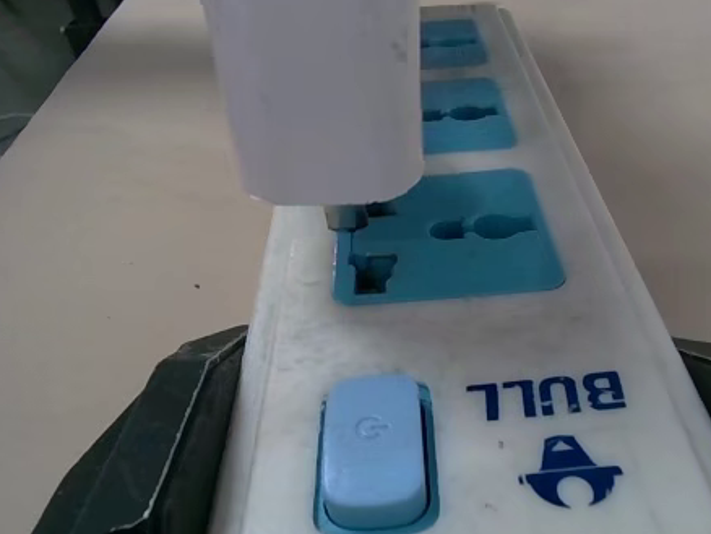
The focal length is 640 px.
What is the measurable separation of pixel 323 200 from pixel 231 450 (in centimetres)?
3.0

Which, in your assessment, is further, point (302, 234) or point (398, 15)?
point (302, 234)

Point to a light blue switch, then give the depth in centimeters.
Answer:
(370, 452), 6.5 centimeters

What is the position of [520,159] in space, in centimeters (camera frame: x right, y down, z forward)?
(2.9, -1.9, 11.1)

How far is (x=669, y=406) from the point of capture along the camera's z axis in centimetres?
6.6

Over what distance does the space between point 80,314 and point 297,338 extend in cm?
9.5

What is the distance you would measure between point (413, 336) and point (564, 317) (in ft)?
0.063

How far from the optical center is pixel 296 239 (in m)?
0.101

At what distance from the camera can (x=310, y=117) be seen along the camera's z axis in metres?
0.070

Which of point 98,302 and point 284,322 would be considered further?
point 98,302

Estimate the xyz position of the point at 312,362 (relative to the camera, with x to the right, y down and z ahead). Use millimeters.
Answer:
(-5, 12, 78)

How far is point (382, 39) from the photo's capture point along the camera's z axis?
2.55 inches

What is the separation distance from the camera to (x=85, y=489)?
0.064 metres

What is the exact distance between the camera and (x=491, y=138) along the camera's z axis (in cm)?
11.8

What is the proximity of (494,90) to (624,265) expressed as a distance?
59mm

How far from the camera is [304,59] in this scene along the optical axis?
2.56 inches

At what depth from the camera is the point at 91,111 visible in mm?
246

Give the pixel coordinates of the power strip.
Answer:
(481,374)

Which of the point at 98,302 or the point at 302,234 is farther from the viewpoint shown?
the point at 98,302
